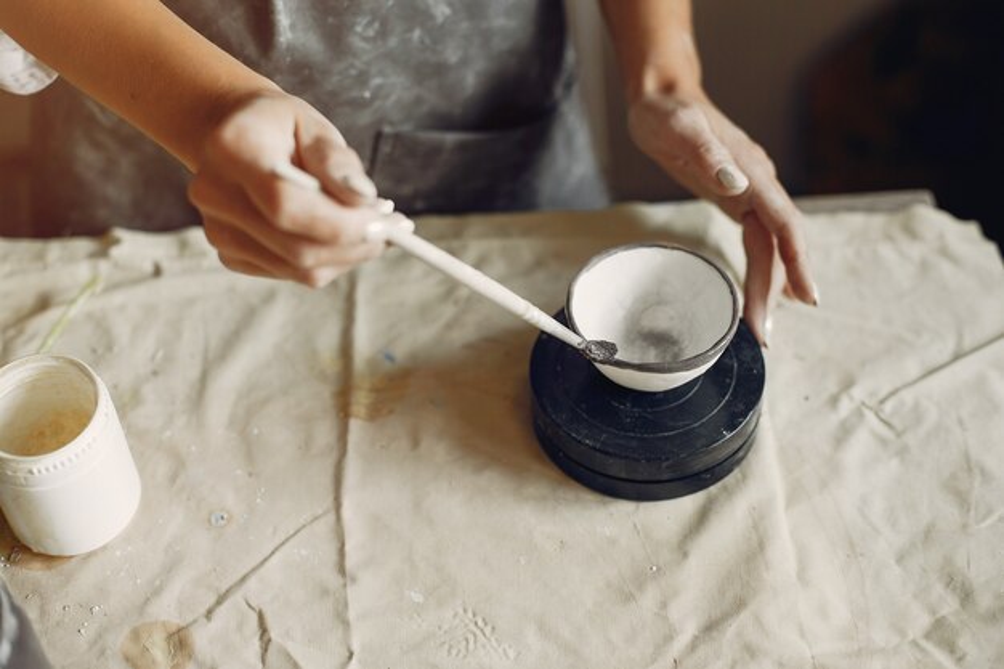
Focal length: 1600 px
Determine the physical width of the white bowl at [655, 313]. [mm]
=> 92
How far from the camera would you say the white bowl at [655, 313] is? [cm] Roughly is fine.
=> 87
